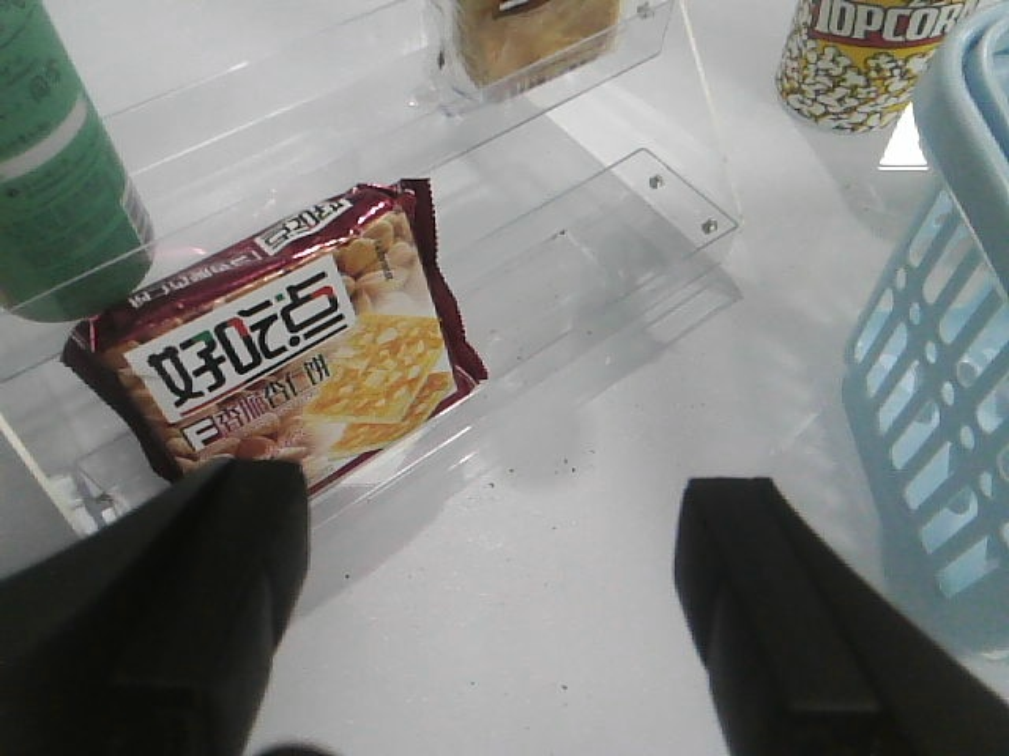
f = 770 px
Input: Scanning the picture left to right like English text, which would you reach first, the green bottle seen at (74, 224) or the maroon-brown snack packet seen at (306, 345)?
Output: the green bottle
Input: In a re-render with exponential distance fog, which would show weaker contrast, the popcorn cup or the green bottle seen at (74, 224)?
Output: the popcorn cup
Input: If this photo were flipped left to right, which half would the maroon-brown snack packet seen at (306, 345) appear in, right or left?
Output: right
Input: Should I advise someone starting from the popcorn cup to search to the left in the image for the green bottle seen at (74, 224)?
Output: yes
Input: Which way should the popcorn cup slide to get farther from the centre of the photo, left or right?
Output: right
